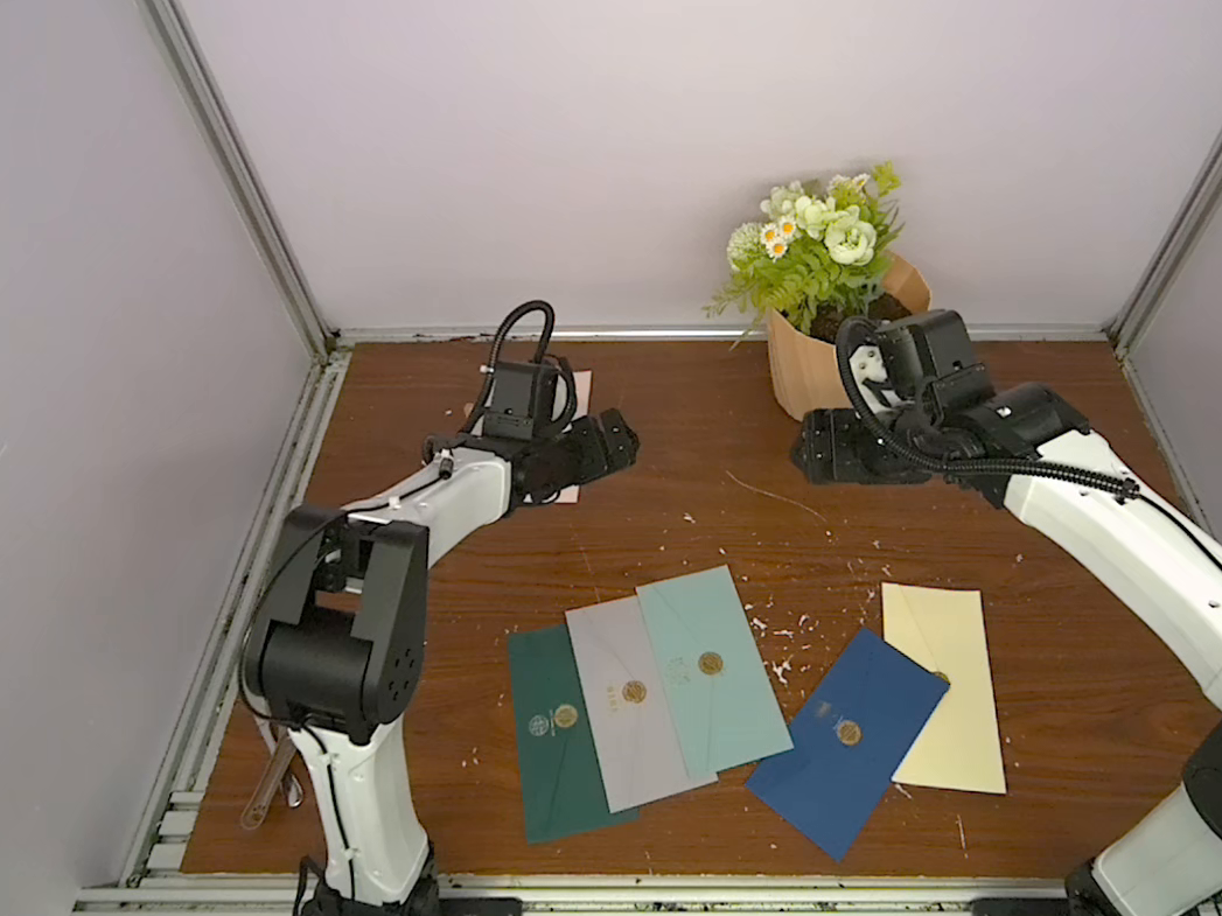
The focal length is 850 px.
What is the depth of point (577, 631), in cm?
93.8
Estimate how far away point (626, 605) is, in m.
0.96
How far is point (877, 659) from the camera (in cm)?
92.2
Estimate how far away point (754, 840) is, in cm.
80.8
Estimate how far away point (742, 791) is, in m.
0.83
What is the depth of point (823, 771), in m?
0.85
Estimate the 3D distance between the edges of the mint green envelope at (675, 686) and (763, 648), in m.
0.10
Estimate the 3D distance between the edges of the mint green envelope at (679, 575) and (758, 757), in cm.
21.4
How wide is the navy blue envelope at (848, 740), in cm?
11.7
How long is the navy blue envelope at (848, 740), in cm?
21.4
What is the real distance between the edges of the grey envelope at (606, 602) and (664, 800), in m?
0.22
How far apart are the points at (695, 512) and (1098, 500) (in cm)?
57.5
